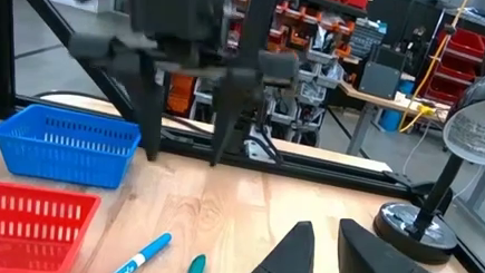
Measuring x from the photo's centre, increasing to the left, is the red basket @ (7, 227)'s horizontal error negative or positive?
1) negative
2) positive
2
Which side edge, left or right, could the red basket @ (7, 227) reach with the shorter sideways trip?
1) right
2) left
2
